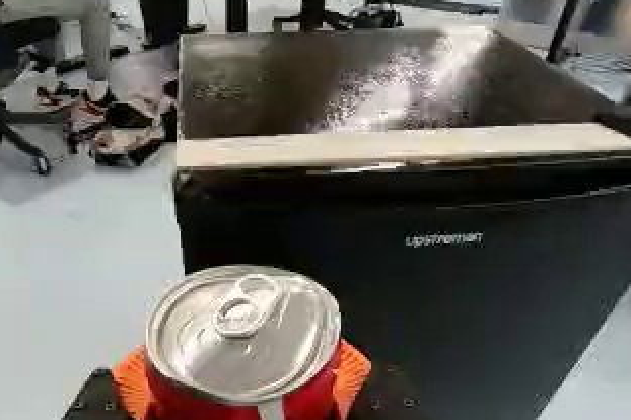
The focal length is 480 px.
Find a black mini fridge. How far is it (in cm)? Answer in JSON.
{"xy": [439, 175], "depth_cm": 40.5}
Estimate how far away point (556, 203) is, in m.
0.419
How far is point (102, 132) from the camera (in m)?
1.995
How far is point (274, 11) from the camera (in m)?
3.951
